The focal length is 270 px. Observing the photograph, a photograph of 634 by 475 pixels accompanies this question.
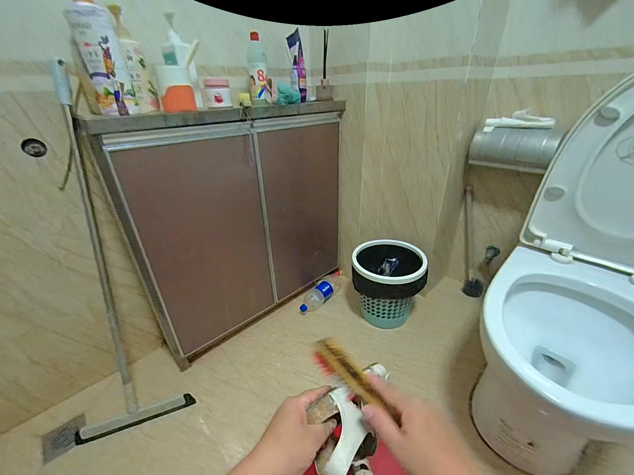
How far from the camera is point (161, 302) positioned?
2.610 feet

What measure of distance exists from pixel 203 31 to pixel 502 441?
136.1 centimetres

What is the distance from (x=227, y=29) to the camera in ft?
2.720

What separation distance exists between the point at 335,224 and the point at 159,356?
0.846 m

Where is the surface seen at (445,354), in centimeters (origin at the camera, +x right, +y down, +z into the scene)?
(45.0, 40.7, 95.2)

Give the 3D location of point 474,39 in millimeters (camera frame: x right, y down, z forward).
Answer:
(437, -550, 758)

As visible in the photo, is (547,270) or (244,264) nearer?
(547,270)

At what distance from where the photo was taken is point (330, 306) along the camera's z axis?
1166 millimetres

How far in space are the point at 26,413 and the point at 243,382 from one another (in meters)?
0.621

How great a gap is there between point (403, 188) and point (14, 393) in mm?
1413

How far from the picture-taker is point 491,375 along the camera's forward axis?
705 mm

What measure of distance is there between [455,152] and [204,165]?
0.806m

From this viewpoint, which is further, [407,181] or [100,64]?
[407,181]

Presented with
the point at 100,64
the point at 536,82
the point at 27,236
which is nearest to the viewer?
the point at 100,64

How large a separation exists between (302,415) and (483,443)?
2.138 ft

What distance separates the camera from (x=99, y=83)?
58.7 centimetres

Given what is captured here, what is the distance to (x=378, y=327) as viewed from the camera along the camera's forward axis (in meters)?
1.049

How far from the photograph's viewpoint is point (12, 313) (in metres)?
0.724

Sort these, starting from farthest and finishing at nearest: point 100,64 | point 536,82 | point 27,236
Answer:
point 536,82, point 27,236, point 100,64

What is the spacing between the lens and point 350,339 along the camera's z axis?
1.034 meters

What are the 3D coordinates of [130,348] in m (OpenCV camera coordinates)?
(-0.653, 0.390, 0.955)

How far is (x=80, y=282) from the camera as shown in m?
0.799
